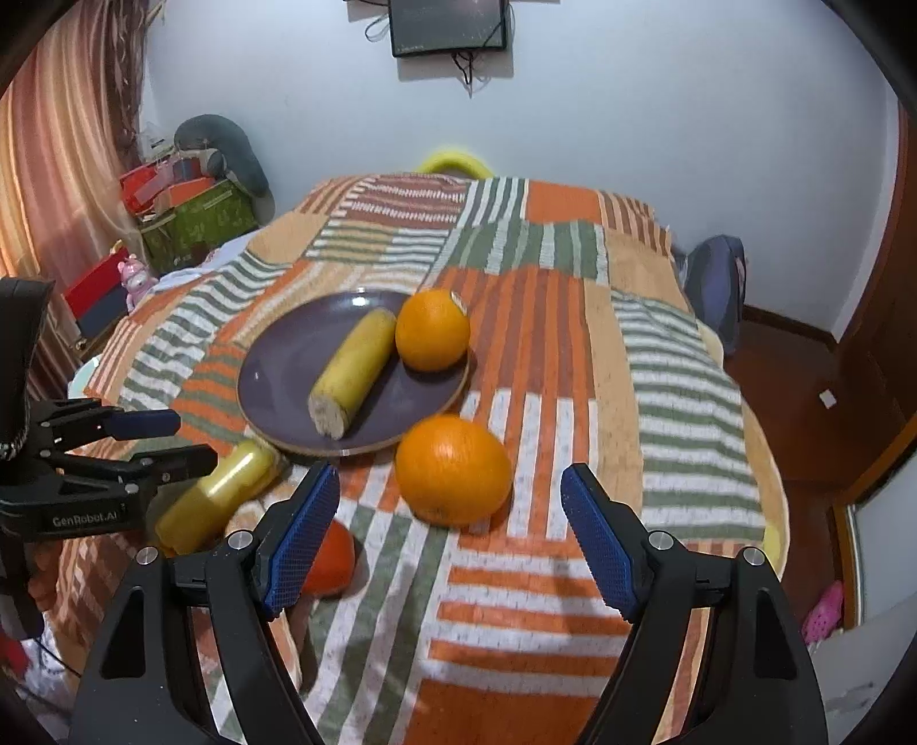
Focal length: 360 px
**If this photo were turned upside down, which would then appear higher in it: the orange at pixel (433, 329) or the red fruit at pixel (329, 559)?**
The red fruit

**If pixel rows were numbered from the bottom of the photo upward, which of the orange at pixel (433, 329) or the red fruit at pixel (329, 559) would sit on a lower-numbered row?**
The red fruit

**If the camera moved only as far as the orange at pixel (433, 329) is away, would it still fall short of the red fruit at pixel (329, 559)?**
No

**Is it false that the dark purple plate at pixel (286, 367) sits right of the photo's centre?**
Yes

